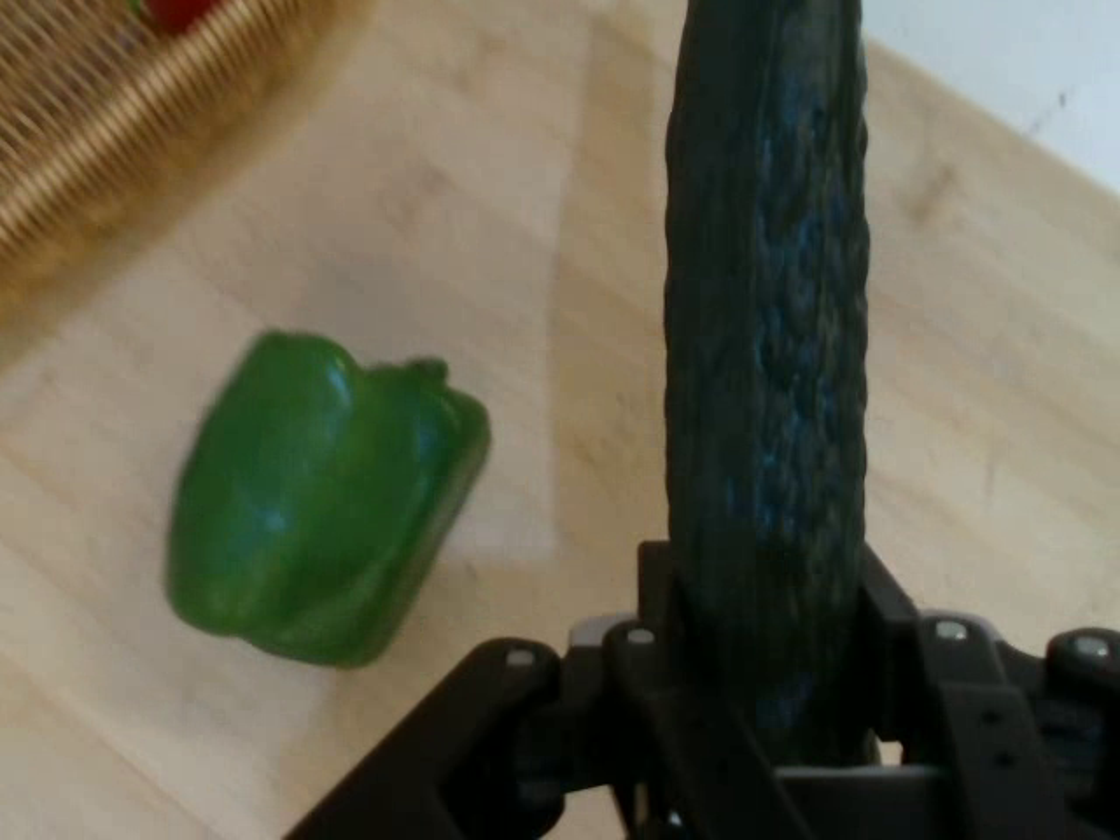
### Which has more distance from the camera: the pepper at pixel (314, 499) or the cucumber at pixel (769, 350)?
pepper

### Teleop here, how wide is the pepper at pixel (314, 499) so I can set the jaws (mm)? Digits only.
68

